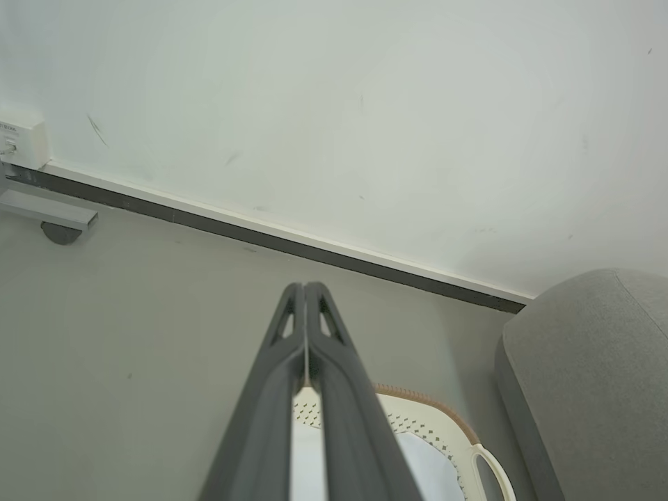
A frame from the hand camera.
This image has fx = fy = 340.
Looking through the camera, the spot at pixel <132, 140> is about 63.9 cm away.
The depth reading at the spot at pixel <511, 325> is 68.1 cm.
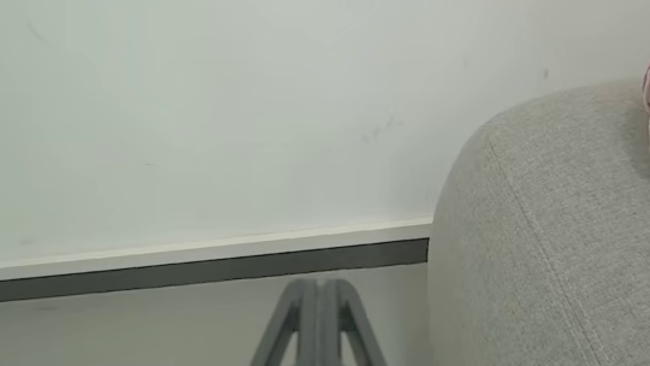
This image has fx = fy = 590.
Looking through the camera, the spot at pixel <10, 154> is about 73.4 cm away.
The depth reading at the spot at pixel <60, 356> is 74.4 cm.
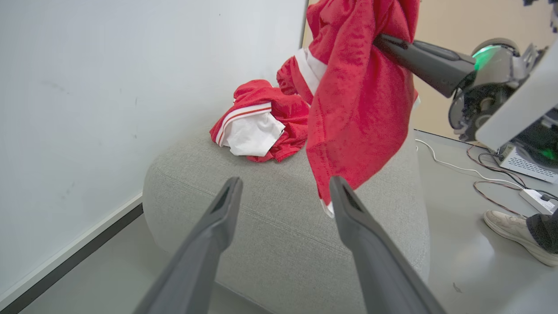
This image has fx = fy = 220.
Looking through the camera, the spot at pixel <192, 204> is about 37.7 cm away.
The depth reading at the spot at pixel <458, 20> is 112.0 cm.
